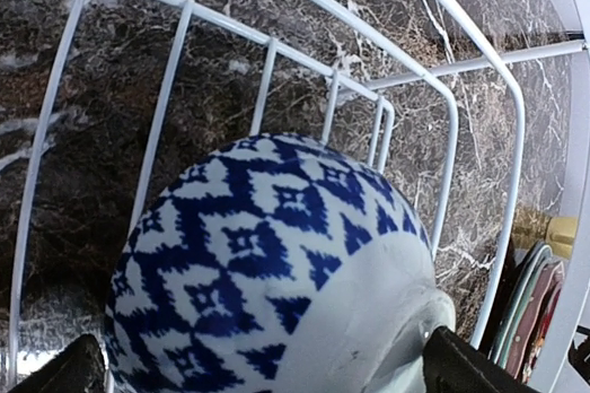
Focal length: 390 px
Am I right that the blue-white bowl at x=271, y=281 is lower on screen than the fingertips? no
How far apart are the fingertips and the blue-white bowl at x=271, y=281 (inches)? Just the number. 1.5
